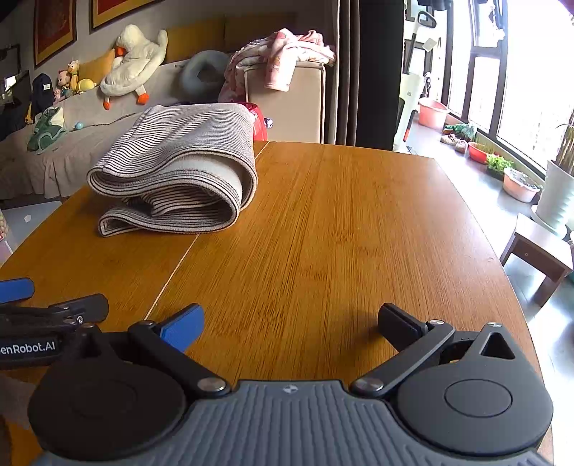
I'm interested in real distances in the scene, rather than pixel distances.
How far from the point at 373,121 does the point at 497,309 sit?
1.25m

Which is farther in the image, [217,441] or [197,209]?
[197,209]

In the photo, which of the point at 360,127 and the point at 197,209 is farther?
the point at 360,127

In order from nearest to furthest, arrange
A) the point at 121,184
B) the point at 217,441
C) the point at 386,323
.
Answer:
1. the point at 217,441
2. the point at 386,323
3. the point at 121,184

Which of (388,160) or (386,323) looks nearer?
(386,323)

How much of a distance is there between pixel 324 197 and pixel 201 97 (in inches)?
49.22

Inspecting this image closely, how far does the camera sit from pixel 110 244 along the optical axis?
213 millimetres

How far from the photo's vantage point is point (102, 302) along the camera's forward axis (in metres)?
0.15

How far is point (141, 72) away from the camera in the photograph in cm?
115.5

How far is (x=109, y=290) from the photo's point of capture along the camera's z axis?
0.17 m

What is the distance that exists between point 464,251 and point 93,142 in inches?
53.39

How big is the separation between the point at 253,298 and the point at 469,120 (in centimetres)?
355.4

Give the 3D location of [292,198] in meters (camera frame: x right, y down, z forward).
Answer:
(0.002, -0.045, 0.266)

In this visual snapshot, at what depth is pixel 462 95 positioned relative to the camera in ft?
8.35

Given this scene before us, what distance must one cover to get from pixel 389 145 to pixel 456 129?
195.8 centimetres

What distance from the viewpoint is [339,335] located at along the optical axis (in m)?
0.15

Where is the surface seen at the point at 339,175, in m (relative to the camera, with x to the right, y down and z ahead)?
(0.058, -0.081, 0.309)

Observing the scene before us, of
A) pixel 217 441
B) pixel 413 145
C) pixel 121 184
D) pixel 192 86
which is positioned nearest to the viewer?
pixel 217 441

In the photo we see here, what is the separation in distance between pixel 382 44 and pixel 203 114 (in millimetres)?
1147

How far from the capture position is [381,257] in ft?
0.65

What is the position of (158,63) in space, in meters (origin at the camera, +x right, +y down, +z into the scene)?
(-0.784, -1.067, 1.186)

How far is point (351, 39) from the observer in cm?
74.6

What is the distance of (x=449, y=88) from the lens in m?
2.82
